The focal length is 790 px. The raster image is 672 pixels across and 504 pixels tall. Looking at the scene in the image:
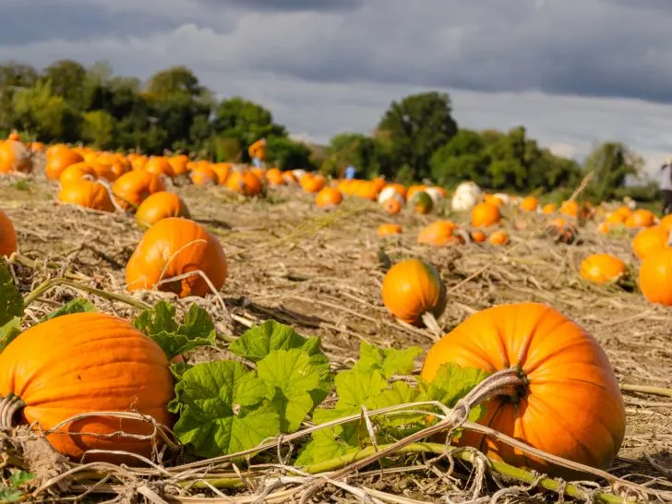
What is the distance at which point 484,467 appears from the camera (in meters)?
2.20

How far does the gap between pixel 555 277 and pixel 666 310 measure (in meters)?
1.51

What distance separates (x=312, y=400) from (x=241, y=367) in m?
0.25

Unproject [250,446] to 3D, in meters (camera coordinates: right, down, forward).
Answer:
(-0.25, 0.57, 2.32)

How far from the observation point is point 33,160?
13648mm

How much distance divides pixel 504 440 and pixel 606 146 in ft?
106

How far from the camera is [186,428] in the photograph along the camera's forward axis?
7.65 feet

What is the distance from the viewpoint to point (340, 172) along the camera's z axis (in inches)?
1272

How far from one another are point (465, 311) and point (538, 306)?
3416 millimetres

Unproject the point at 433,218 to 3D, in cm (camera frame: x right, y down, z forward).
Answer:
(170, -59, 1382)

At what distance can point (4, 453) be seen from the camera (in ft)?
6.66

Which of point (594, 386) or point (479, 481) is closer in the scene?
point (479, 481)

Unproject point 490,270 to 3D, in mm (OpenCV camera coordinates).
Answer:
(1504, 184, 7711)

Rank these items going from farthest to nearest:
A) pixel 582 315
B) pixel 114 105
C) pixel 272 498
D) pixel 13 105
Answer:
1. pixel 114 105
2. pixel 13 105
3. pixel 582 315
4. pixel 272 498

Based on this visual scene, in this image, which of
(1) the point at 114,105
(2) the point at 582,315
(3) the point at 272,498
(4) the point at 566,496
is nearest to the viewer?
(3) the point at 272,498

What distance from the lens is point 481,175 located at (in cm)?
4531

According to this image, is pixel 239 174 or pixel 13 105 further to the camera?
pixel 13 105

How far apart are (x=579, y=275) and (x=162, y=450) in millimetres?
6390

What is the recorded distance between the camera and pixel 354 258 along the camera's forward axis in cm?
773

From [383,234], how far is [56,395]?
801 cm

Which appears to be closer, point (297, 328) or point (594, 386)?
point (594, 386)

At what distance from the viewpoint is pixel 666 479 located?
8.65 feet

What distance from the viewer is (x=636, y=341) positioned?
5730mm
